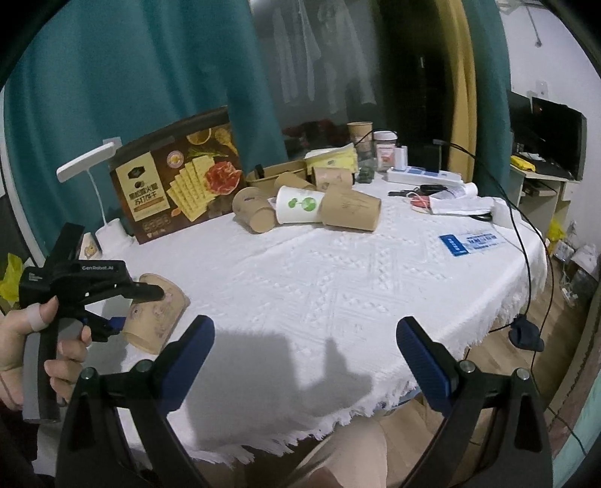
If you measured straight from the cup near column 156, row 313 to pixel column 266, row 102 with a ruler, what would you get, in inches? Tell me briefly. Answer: The distance is about 21.2 inches.
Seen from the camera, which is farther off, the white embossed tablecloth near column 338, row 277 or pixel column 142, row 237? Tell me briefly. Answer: Pixel column 142, row 237 is farther.
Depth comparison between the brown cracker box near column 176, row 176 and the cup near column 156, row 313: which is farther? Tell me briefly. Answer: The brown cracker box sits farther back.
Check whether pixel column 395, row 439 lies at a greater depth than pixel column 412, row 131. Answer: No.
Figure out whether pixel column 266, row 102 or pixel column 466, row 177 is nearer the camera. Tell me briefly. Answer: Pixel column 266, row 102 is closest.
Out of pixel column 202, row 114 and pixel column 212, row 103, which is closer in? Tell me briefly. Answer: Pixel column 202, row 114 sits closer.
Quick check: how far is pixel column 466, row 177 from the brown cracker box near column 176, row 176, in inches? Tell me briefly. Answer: Around 41.7 inches, point to point.
